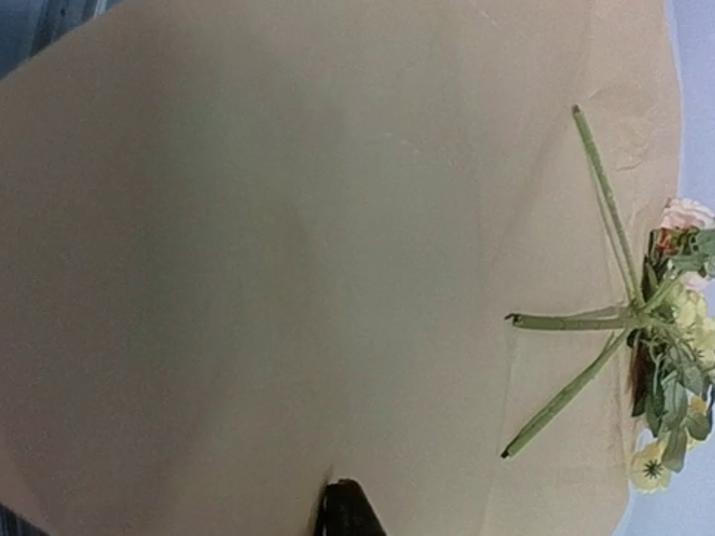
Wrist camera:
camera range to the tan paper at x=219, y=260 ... 0.104m
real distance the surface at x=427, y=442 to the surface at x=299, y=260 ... 0.089m
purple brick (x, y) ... Can't see any purple brick
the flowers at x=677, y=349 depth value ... 0.370m
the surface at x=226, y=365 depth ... 0.108m
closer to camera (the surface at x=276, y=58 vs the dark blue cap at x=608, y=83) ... No dark blue cap visible
